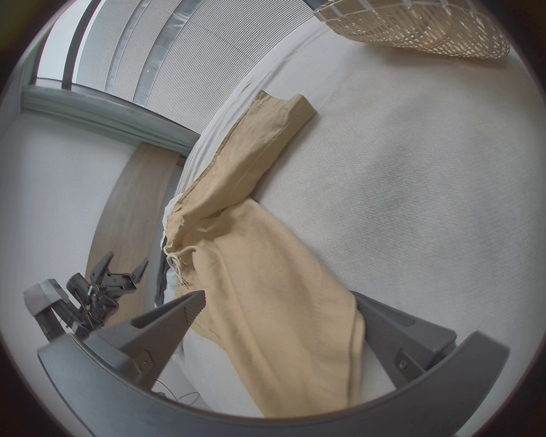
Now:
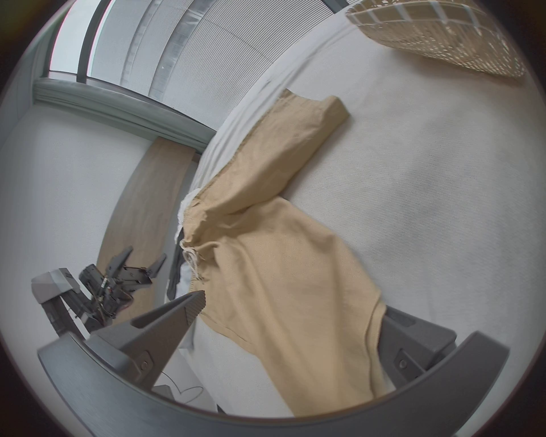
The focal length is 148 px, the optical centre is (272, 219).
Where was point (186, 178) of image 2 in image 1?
[171, 183]
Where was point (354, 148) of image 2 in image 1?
[318, 145]
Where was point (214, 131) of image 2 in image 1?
[198, 135]
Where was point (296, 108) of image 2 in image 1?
[269, 109]
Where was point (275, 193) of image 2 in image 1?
[245, 195]
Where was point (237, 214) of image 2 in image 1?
[212, 217]
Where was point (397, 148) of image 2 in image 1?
[360, 141]
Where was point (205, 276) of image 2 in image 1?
[189, 281]
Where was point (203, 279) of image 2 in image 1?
[187, 284]
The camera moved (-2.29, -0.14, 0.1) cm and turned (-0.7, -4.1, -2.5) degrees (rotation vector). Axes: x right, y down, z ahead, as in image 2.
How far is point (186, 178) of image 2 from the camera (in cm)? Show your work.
Same point in image 1: (171, 183)
Lens distortion: too large to triangulate
Estimated depth ≈ 113.8 cm
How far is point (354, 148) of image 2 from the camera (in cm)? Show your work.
Same point in image 1: (318, 145)
Lens distortion: too large to triangulate
Estimated depth ≈ 12.2 cm
